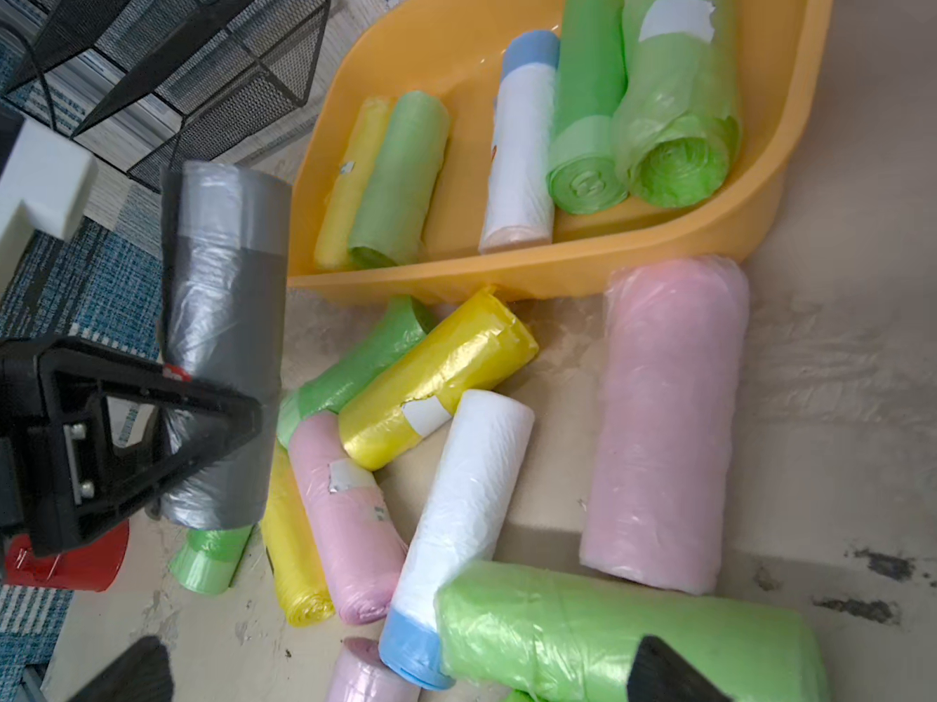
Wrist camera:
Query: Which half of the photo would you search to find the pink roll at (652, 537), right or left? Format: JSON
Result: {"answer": "right"}
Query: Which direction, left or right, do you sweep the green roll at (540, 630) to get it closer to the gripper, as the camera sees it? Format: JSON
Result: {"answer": "left"}
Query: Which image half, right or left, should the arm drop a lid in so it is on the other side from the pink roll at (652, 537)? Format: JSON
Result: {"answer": "left"}
